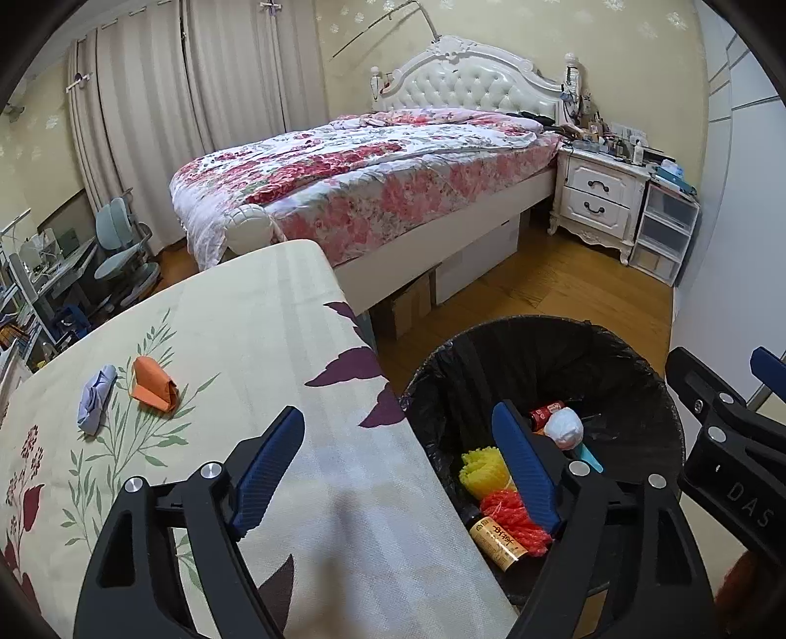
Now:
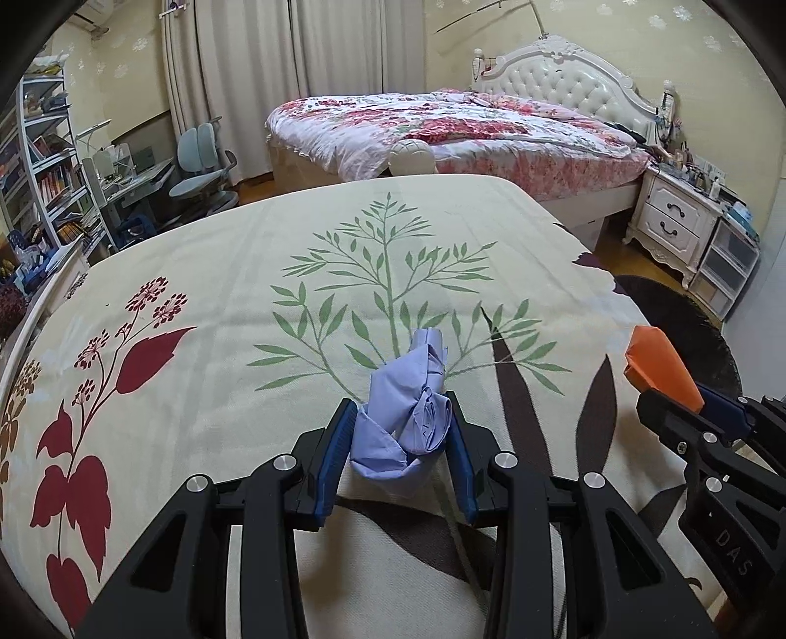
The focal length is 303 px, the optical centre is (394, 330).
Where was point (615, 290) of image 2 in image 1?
[366, 422]
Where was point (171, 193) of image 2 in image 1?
[95, 275]
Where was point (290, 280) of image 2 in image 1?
[78, 446]
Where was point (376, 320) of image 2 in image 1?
[105, 495]
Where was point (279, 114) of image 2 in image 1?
[177, 179]
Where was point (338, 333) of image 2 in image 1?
[90, 505]
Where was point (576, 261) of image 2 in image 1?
[315, 379]
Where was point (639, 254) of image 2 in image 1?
[569, 241]
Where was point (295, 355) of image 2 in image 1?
[75, 521]
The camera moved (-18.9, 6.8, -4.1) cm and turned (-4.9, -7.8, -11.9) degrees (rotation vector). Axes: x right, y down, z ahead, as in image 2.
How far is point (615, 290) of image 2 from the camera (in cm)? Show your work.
Same point in image 1: (366, 422)
Lens distortion: too large to triangulate
Depth ≈ 20.4 cm
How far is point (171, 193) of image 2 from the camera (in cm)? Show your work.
Same point in image 1: (95, 275)
Lens distortion: too large to triangulate
Depth ≈ 157.4 cm
